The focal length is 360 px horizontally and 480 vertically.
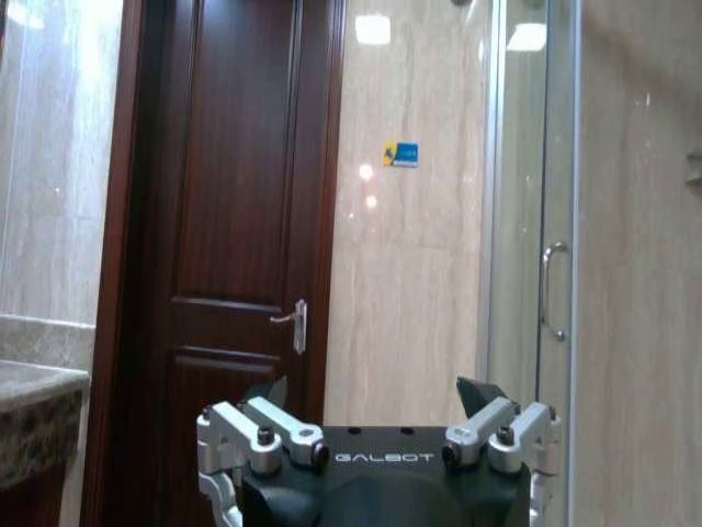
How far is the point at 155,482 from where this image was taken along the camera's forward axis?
4.180 feet

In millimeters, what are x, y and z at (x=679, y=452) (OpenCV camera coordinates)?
(1005, 428, 1102)

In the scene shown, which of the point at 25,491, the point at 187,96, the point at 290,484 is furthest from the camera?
the point at 187,96

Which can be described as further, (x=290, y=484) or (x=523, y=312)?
(x=523, y=312)

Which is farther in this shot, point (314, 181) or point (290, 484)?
point (314, 181)

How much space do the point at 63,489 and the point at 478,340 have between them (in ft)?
4.640

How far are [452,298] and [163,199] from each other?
108.3 cm

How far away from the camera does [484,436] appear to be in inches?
5.33

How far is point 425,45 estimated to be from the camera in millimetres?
1228

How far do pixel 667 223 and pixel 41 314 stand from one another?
2.112 m

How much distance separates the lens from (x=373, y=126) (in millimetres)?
1226

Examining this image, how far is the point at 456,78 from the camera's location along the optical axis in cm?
121.6

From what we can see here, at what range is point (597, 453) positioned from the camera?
1111 millimetres

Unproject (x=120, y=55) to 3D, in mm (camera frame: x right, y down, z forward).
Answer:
(-829, -565, 1269)

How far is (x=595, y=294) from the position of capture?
45.05 inches

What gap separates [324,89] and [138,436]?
1141mm

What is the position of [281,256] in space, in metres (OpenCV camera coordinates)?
(-0.264, -0.033, 1.308)

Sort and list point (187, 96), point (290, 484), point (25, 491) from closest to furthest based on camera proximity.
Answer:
point (290, 484), point (25, 491), point (187, 96)

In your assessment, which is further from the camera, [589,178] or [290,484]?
[589,178]

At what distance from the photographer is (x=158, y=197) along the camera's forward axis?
1.346m

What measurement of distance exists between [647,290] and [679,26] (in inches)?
26.03

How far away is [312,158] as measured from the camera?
1.327 meters

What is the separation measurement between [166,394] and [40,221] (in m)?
0.639
